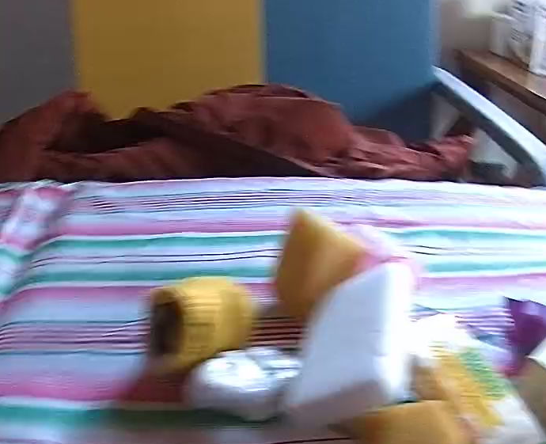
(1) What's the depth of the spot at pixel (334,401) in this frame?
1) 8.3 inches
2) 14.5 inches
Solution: 1
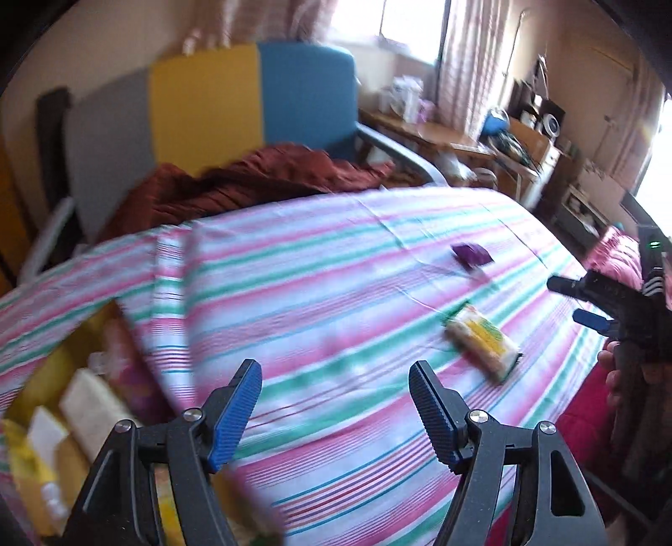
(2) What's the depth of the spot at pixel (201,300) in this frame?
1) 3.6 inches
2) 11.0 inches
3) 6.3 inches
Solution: 2
